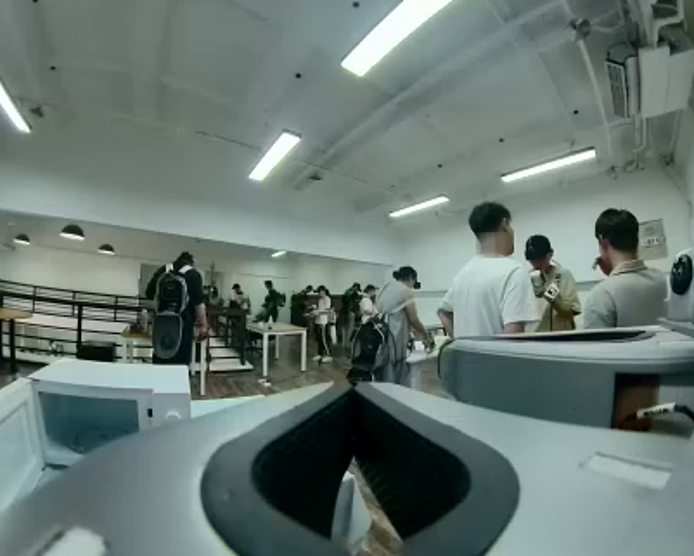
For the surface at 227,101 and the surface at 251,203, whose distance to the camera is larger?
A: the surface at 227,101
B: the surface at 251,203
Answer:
B
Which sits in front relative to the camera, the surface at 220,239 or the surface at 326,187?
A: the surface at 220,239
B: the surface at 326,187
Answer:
A
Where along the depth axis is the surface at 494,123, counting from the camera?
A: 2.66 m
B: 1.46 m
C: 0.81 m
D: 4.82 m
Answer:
A
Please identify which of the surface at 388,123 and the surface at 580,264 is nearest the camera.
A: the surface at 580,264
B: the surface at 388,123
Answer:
B
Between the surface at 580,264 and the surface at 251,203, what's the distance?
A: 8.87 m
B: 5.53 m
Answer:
B
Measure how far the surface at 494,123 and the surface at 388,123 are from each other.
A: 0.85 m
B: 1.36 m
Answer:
B
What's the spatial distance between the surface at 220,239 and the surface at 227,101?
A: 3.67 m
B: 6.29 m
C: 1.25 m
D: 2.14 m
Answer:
D
